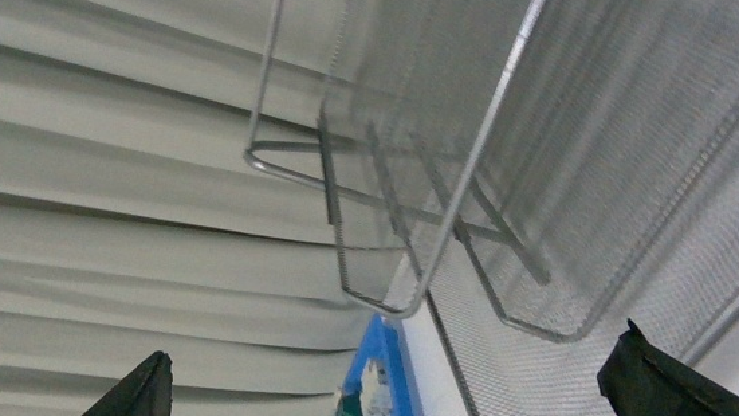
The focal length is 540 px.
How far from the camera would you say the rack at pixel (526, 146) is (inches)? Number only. 19.3
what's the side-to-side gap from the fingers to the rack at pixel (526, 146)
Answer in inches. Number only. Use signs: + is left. -6.9
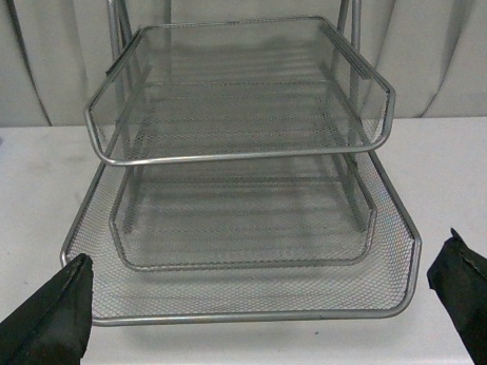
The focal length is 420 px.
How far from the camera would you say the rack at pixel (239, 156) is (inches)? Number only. 13.2
